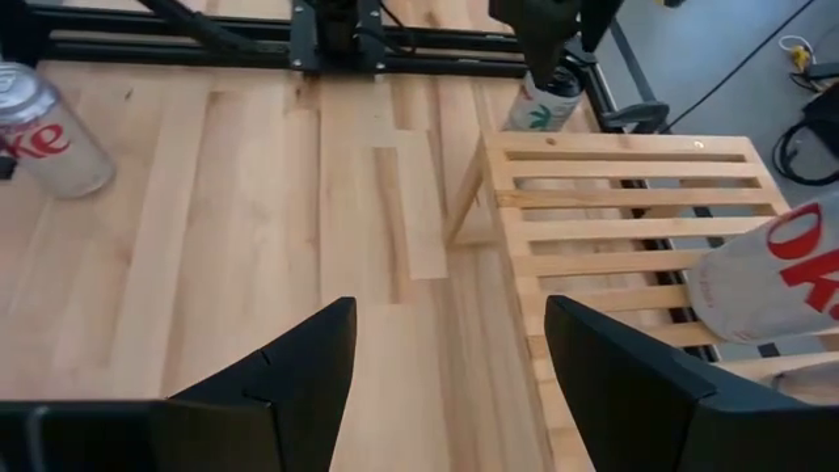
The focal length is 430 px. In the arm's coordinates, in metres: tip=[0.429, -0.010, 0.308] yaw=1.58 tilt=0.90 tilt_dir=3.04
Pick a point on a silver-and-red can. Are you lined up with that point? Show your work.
Silver-and-red can: at (47, 142)
Going straight down, the gripper lands at: (380, 436)
Gap right in the picture: about -0.309 m
Gap up in the picture: about 0.222 m
Picture right, in the arm's axes = (cos(yaw), sin(yaw)) = (cos(1.58), sin(1.58)) = (-0.009, 1.000)
Picture up, in the arm's axes = (-sin(yaw), cos(yaw)) = (-1.000, -0.009)
Move = gap right * picture right + gap up * picture up = -0.309 * (-0.009, 1.000) + 0.222 * (-1.000, -0.009) = (-0.219, -0.311) m
New position = tip + move = (0.429, -0.010) + (-0.219, -0.311) = (0.210, -0.321) m
Distance to move = sqrt((-0.219)^2 + (-0.311)^2) = 0.380 m
Lined up (within 0.02 m)? 0.380 >= 0.02, so no
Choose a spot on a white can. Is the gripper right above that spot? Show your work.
White can: at (543, 105)
Going straight down, the gripper lands at: (380, 436)
Gap right in the picture: about 0.134 m
Gap up in the picture: about 0.274 m
Picture right, in the arm's axes = (cos(yaw), sin(yaw)) = (cos(1.58), sin(1.58)) = (-0.009, 1.000)
Picture up, in the arm's axes = (-sin(yaw), cos(yaw)) = (-1.000, -0.009)
Move = gap right * picture right + gap up * picture up = 0.134 * (-0.009, 1.000) + 0.274 * (-1.000, -0.009) = (-0.275, 0.132) m
New position = tip + move = (0.429, -0.010) + (-0.275, 0.132) = (0.154, 0.122) m
Distance to move = sqrt((-0.275)^2 + 0.132^2) = 0.305 m
Lined up (within 0.02 m)? 0.305 >= 0.02, so no
